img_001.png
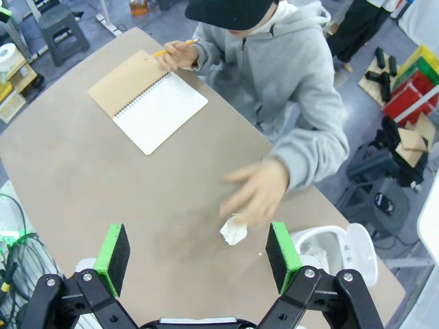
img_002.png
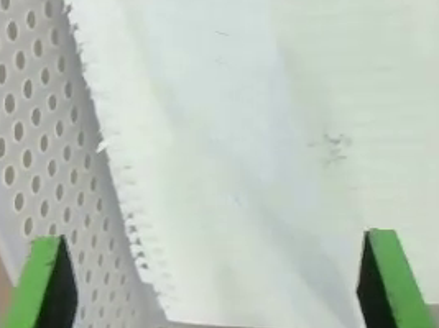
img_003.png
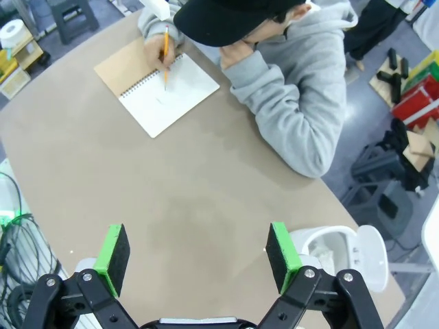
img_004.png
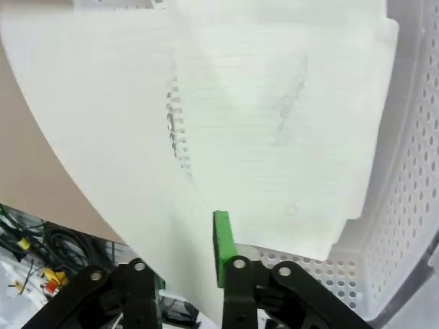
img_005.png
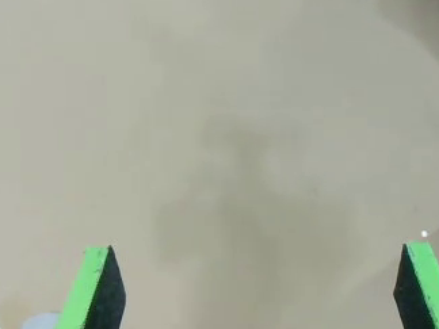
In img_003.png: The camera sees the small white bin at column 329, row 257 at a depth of 44.2 cm.
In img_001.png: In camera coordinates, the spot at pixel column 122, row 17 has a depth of 181.8 cm.
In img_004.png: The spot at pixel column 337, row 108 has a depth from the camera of 18.2 cm.
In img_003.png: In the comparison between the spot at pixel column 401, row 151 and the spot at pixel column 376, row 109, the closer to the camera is the spot at pixel column 401, row 151.
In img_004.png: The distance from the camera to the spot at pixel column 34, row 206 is 36.4 cm.
